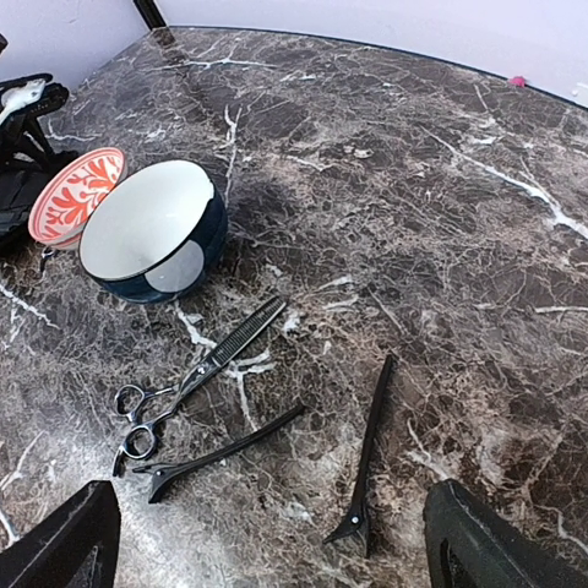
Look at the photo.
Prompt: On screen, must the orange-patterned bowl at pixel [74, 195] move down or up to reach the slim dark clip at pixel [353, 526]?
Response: Down.

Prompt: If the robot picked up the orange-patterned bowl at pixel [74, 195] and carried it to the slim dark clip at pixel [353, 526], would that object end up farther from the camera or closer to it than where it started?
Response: Closer.

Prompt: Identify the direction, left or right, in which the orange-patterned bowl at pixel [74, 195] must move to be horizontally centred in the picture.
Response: Right.

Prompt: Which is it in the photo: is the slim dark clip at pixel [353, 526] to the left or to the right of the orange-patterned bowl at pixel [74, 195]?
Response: Right.

